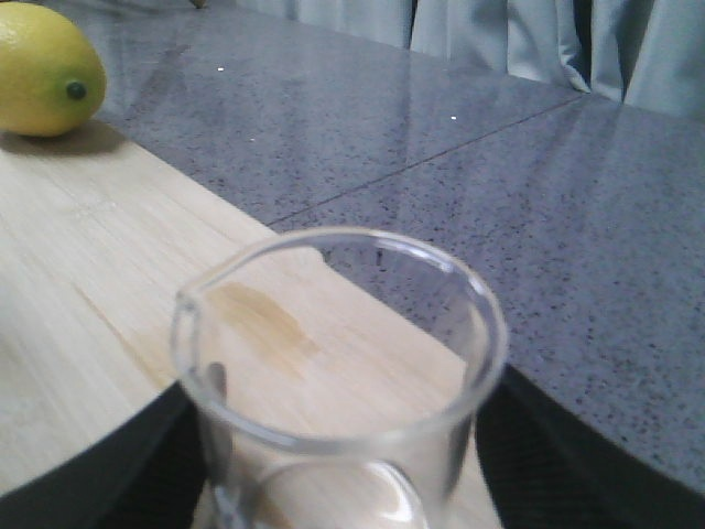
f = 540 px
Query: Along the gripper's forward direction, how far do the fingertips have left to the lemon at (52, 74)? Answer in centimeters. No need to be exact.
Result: about 17 centimeters
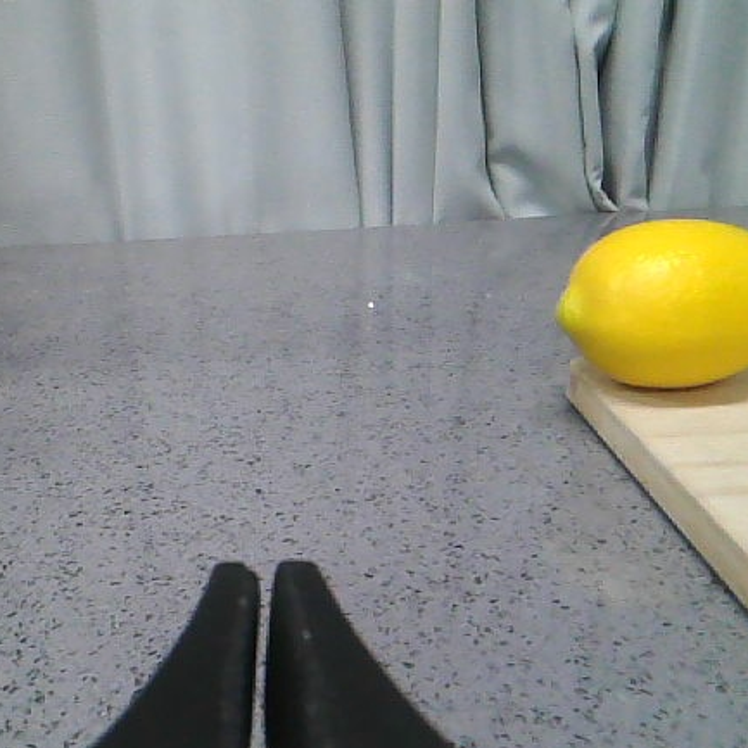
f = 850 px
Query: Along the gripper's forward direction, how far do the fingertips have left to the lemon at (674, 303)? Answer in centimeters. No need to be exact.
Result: about 20 centimeters
